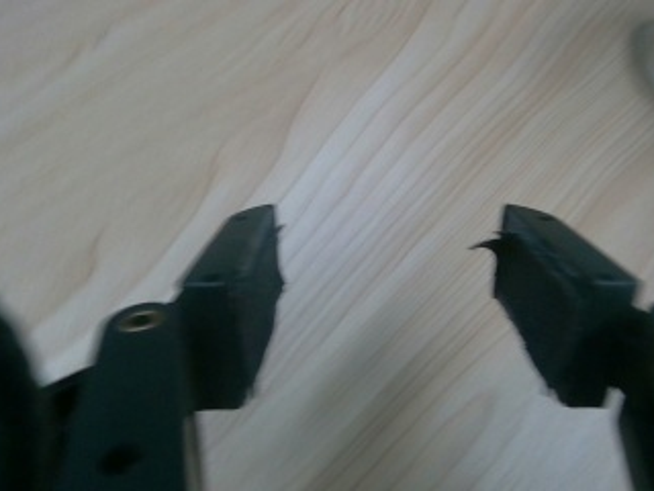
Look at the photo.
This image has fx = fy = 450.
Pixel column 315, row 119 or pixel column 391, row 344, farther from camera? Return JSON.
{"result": "pixel column 315, row 119"}
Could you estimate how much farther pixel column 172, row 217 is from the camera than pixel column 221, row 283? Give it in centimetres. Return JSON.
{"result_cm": 9.1}
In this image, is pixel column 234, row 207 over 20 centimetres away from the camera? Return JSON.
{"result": false}
